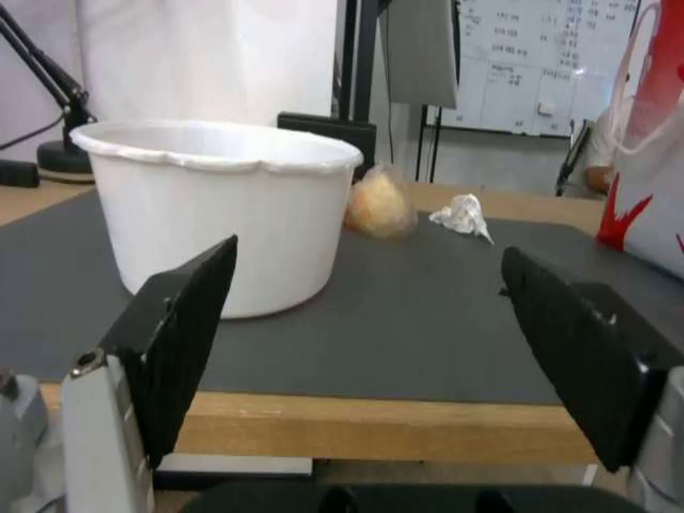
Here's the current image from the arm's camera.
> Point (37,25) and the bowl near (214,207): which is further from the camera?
Point (37,25)
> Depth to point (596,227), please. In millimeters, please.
644 mm
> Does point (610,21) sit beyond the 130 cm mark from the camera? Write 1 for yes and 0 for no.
1
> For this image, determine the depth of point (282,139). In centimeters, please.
40.5 cm
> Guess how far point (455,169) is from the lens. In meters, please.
3.366 m
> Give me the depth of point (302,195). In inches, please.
9.3 in
